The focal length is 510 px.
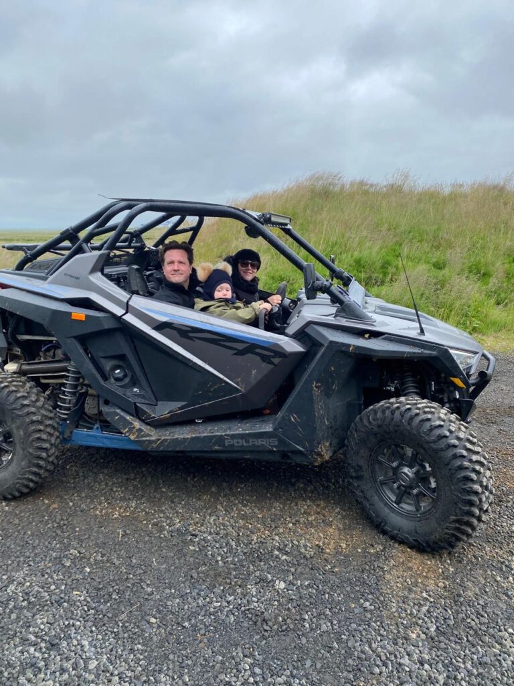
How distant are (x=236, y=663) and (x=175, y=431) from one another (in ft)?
4.54

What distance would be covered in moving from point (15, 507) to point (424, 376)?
8.53ft

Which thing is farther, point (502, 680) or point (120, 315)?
point (120, 315)

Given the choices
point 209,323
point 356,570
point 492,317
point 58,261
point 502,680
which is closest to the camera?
point 502,680

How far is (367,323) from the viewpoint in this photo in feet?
9.11

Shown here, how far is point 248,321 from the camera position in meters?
3.07

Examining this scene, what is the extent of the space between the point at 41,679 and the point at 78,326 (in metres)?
1.84

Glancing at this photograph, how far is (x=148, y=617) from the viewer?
218 cm

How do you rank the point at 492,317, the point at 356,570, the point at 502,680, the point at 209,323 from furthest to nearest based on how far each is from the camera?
the point at 492,317 > the point at 209,323 > the point at 356,570 > the point at 502,680

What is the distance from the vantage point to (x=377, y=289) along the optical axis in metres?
8.42

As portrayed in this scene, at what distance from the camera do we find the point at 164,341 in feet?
9.67

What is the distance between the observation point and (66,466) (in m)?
3.58

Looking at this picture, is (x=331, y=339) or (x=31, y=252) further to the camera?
(x=31, y=252)

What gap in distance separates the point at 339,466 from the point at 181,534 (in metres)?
1.26

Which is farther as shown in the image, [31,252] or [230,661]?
[31,252]

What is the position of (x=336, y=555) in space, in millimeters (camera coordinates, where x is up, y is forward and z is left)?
(-1082, 2584, -408)

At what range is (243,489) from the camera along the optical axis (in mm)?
3219

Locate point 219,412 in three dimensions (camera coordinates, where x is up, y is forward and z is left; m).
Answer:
(-0.41, 3.03, 0.22)

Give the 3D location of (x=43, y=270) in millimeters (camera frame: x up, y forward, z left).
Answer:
(555, 3867, 1629)

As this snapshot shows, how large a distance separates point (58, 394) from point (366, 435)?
7.07 ft

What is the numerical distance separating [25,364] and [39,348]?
0.16m

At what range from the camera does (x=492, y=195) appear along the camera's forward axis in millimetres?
11312

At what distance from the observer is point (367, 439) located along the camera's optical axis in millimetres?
2736
